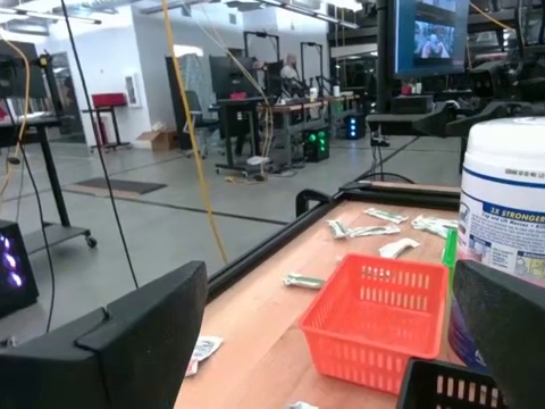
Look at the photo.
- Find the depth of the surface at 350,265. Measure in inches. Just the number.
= 16.5
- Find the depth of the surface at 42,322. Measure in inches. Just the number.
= 66.0
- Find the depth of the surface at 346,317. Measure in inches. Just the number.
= 15.5
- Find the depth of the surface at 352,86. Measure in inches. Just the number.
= 185.0
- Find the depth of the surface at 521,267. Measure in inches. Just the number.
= 9.3
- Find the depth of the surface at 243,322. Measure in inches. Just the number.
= 15.8
